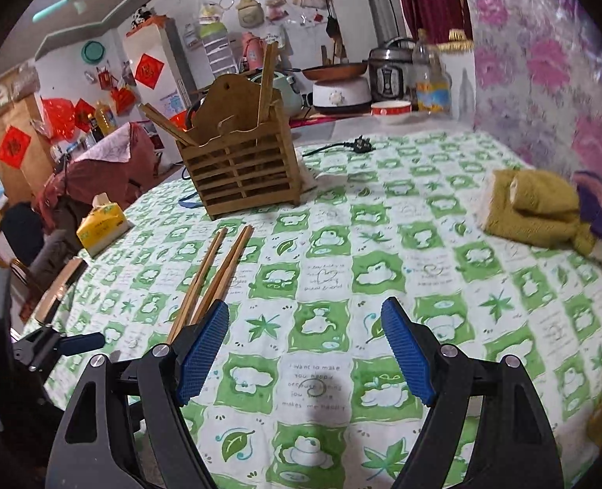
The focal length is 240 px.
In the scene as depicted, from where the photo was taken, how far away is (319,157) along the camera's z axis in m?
0.446

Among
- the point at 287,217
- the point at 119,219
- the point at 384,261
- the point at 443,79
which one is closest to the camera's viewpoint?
the point at 384,261

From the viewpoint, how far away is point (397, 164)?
13.69 inches

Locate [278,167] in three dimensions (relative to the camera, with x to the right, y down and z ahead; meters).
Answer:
(-0.029, -0.097, 0.293)

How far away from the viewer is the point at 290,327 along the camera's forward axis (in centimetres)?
17.2

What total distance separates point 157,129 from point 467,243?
295.4 centimetres

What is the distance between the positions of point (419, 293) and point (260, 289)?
13.4 centimetres

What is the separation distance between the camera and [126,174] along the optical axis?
1.437m

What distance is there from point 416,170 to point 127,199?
2.022 meters

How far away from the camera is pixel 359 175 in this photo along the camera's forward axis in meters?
0.340

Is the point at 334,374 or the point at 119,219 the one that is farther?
the point at 119,219

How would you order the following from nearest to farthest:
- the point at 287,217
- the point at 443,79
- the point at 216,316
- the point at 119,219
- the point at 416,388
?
the point at 416,388
the point at 216,316
the point at 287,217
the point at 119,219
the point at 443,79

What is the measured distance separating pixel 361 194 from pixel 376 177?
0.053 m

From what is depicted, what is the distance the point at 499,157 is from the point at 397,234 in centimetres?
31.2

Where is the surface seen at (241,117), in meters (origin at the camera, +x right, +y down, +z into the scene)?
(-0.086, -0.180, 0.302)

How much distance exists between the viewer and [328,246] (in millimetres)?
234

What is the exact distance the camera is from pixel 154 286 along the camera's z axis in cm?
25.1

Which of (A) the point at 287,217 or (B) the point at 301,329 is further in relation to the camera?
(A) the point at 287,217

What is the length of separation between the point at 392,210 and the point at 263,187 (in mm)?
170

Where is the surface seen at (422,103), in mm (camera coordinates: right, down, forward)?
(362, -419, 559)

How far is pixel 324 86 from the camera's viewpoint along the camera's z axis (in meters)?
0.715

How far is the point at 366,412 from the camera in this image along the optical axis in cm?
11.0

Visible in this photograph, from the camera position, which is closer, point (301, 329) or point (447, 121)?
point (301, 329)
